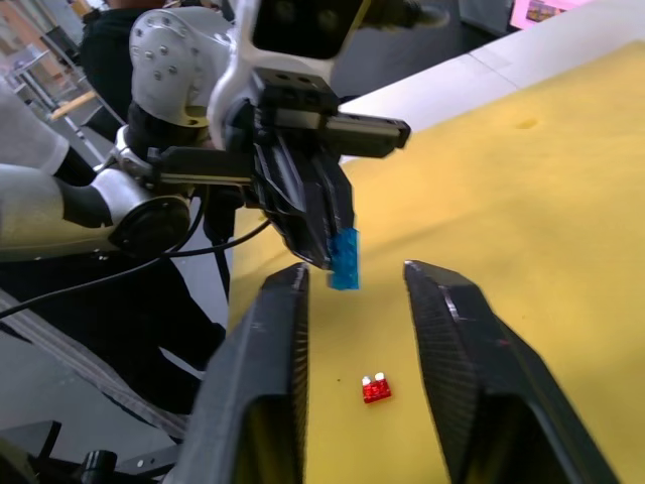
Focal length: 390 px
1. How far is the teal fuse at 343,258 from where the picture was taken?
12.6 cm
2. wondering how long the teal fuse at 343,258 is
2.0 cm
